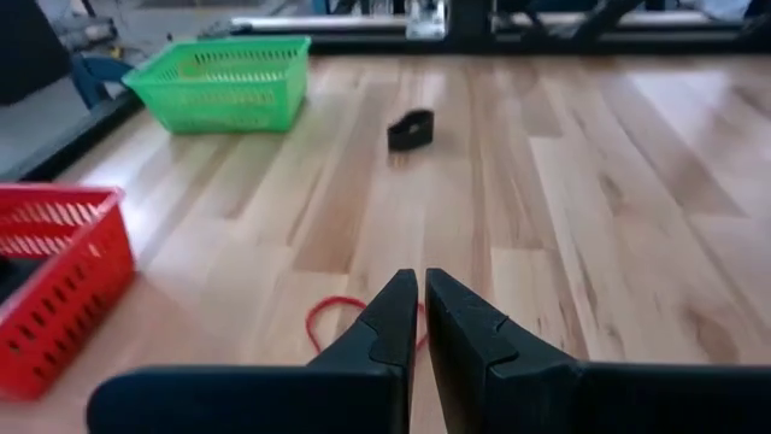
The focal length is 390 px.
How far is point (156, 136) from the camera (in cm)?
38.3
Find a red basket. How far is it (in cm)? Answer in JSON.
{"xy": [63, 228], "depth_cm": 23.9}
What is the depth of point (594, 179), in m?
0.302
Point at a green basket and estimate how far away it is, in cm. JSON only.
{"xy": [223, 84], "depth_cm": 34.0}
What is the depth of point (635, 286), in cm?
22.6
